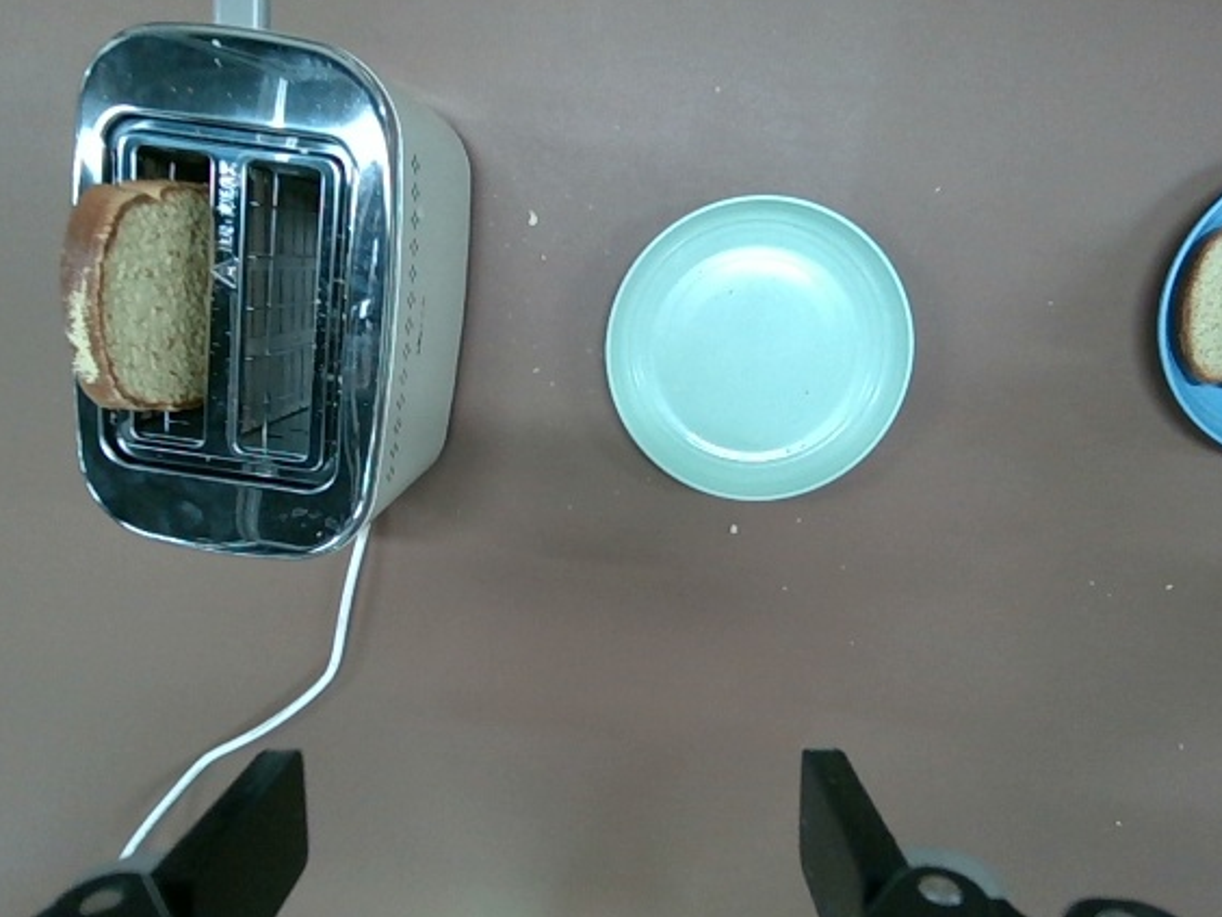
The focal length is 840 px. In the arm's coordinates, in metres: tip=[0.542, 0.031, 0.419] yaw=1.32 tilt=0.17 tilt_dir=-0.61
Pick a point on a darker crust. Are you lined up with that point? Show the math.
Darker crust: pixel (105, 202)
Where the gripper would land: (630, 394)
Offset right in the image ~ -0.213 m
Offset up in the image ~ 0.120 m
Image right, in the arm's axes = (cos(yaw), sin(yaw)) = (cos(1.32), sin(1.32)) = (0.248, 0.969)
Image up, in the arm's axes = (-sin(yaw), cos(yaw)) = (-0.969, 0.248)
Move = offset right * image right + offset up * image up = -0.213 * (0.248, 0.969) + 0.120 * (-0.969, 0.248) = (-0.169, -0.177) m
New position = tip + move = (0.542, 0.031) + (-0.169, -0.177) = (0.373, -0.146) m
Distance to move = sqrt((-0.169)**2 + (-0.177)**2) = 0.245 m
Lined up (within 0.02 m)? 0.245 >= 0.02, so no
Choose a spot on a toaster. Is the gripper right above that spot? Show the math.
Toaster: pixel (334, 178)
Where the gripper would land: (630, 394)
Offset right in the image ~ -0.127 m
Offset up in the image ~ 0.130 m
Image right, in the arm's axes = (cos(yaw), sin(yaw)) = (cos(1.32), sin(1.32)) = (0.248, 0.969)
Image up, in the arm's axes = (-sin(yaw), cos(yaw)) = (-0.969, 0.248)
Move = offset right * image right + offset up * image up = -0.127 * (0.248, 0.969) + 0.130 * (-0.969, 0.248) = (-0.157, -0.091) m
New position = tip + move = (0.542, 0.031) + (-0.157, -0.091) = (0.385, -0.060) m
Distance to move = sqrt((-0.157)**2 + (-0.091)**2) = 0.181 m
Lined up (within 0.02 m)? 0.181 >= 0.02, so no
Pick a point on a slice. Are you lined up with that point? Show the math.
Slice: pixel (137, 250)
Where the gripper would land: (630, 394)
Offset right in the image ~ -0.208 m
Offset up in the image ~ 0.100 m
Image right, in the arm's axes = (cos(yaw), sin(yaw)) = (cos(1.32), sin(1.32)) = (0.248, 0.969)
Image up, in the arm's axes = (-sin(yaw), cos(yaw)) = (-0.969, 0.248)
Move = offset right * image right + offset up * image up = -0.208 * (0.248, 0.969) + 0.100 * (-0.969, 0.248) = (-0.148, -0.177) m
New position = tip + move = (0.542, 0.031) + (-0.148, -0.177) = (0.394, -0.146) m
Distance to move = sqrt((-0.148)**2 + (-0.177)**2) = 0.231 m
Lined up (within 0.02 m)? 0.231 >= 0.02, so no
